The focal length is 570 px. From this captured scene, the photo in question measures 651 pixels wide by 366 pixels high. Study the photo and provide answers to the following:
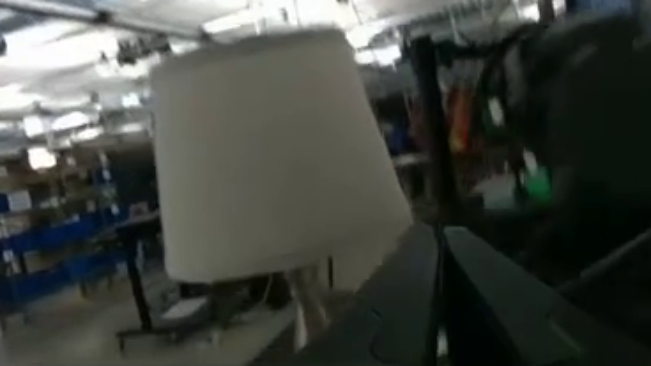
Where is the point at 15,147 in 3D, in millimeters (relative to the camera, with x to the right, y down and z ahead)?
(-2680, -317, 5266)

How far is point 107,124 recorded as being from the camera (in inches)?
211.60

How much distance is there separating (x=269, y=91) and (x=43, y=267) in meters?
5.336

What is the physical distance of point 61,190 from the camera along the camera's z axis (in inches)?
209.61

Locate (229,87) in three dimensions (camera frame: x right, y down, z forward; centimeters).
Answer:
(-8.0, -8.1, 49.0)

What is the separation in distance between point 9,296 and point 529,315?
5.830 meters

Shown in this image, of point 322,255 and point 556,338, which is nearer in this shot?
point 556,338

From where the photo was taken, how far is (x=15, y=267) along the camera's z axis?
203.07 inches

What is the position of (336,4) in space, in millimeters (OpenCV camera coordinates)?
(109, -1564, 4952)

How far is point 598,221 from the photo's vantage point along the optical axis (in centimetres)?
18.7

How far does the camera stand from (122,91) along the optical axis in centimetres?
534.1

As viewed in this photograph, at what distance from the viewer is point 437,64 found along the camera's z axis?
1145mm

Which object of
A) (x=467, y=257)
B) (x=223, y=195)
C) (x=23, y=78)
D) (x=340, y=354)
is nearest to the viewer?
(x=340, y=354)

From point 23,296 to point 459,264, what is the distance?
580.9cm

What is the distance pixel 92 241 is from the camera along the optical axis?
17.230 ft

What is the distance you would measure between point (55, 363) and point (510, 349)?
454.6 centimetres

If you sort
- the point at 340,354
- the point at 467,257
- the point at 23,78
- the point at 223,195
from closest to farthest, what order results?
the point at 340,354 < the point at 467,257 < the point at 223,195 < the point at 23,78

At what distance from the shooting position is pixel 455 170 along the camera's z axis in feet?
3.843

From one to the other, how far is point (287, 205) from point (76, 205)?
5.317m

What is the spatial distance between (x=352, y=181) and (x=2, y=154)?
5.501m

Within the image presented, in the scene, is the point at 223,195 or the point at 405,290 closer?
the point at 405,290

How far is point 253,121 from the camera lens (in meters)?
0.492

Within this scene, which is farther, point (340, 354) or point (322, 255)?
point (322, 255)
